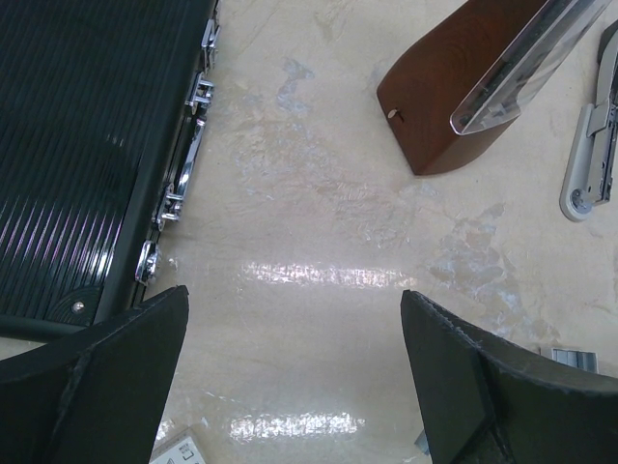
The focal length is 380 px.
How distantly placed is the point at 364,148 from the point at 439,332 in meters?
0.28

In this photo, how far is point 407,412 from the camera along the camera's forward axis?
1.047 ft

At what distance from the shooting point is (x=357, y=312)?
327 mm

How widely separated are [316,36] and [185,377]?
33.7 cm

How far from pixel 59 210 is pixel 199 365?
14.6 cm

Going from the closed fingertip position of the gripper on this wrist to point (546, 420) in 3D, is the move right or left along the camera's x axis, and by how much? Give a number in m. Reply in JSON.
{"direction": "right", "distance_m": 0.044}

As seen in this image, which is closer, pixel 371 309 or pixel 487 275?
pixel 371 309

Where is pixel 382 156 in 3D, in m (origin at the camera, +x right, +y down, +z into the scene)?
(0.066, -0.077, 0.367)

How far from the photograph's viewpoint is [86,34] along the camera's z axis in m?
0.26

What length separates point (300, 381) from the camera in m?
0.30

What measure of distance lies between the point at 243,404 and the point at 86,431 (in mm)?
226

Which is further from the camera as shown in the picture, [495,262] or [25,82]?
[495,262]

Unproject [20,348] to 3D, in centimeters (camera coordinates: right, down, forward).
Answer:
(-20.5, 7.9, 25.9)

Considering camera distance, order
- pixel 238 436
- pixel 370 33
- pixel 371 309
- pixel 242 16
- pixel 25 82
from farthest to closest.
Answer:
pixel 370 33 → pixel 242 16 → pixel 371 309 → pixel 238 436 → pixel 25 82

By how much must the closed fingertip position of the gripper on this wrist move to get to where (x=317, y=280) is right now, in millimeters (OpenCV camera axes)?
(10, 15, 176)

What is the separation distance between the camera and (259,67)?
35.4cm

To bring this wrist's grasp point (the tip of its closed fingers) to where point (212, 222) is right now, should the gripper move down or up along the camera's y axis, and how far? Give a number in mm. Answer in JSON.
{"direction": "up", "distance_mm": 35}

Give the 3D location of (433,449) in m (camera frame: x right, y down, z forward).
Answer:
(0.035, 0.064, 0.110)

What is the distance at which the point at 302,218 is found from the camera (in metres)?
0.33

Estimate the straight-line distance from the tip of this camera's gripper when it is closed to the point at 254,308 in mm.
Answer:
167

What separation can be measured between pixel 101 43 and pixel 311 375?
0.956 feet

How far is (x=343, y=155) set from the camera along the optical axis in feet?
1.17

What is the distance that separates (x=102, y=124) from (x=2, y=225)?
8.6cm

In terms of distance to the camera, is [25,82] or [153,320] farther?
[25,82]

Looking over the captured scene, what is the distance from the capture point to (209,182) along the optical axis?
1.047 feet

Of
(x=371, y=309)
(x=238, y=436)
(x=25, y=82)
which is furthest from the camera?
(x=371, y=309)

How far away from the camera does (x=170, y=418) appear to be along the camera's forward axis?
275mm
